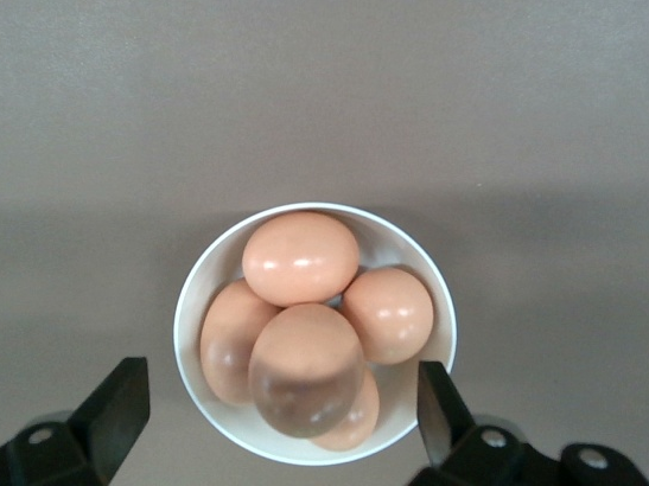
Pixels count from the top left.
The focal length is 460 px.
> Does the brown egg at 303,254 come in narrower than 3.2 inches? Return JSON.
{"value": true}
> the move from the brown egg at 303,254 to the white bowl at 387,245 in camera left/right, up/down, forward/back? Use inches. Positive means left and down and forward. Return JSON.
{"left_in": -1.5, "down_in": 0.0, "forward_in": 1.0}
